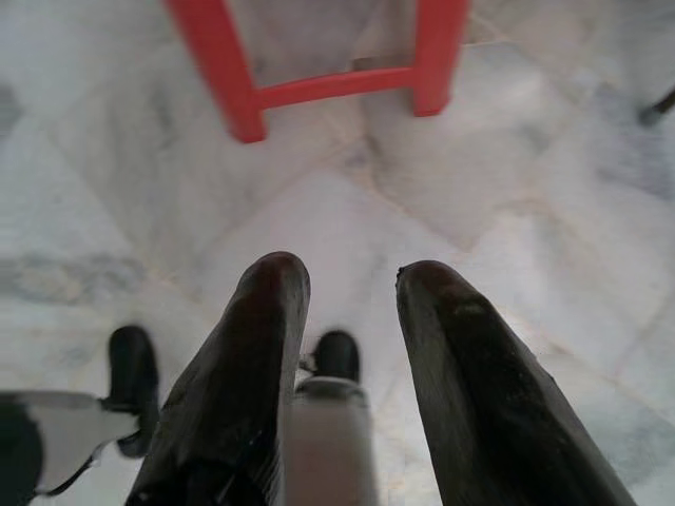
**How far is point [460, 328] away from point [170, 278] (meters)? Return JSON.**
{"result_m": 0.657}

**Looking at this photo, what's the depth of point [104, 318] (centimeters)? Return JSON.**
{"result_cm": 66.8}

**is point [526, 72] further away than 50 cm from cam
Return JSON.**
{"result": true}

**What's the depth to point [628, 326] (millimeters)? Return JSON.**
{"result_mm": 627}

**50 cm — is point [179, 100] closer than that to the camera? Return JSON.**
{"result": false}

